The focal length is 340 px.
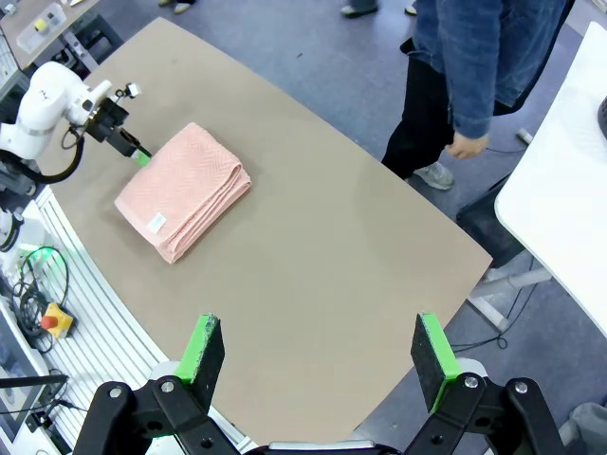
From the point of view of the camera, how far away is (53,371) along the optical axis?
2.529ft

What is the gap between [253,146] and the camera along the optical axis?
744 mm

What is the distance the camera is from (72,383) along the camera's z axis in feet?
2.511

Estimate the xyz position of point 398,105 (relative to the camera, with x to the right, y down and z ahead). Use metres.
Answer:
(0.518, -0.703, 1.755)

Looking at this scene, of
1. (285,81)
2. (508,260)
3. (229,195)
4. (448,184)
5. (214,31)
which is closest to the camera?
(229,195)

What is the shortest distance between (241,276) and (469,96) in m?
0.579

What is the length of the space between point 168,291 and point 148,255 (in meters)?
0.095

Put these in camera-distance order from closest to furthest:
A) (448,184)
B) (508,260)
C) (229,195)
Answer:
(229,195) < (508,260) < (448,184)

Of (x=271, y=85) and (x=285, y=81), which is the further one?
(x=285, y=81)

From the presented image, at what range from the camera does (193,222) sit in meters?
0.662

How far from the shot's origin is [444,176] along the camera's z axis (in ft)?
5.180

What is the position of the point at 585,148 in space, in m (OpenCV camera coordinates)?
(0.764, -0.232, 0.689)

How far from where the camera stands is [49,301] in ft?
2.712

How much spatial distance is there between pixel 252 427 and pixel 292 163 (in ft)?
1.800

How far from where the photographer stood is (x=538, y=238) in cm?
65.0

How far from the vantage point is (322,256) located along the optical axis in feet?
2.200

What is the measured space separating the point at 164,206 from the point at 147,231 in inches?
2.47

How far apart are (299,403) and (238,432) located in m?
0.240

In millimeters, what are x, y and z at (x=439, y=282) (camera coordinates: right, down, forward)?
(268, 98, 642)

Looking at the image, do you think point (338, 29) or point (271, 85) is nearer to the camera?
point (271, 85)

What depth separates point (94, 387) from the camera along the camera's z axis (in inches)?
29.89

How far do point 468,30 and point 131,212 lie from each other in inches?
29.07
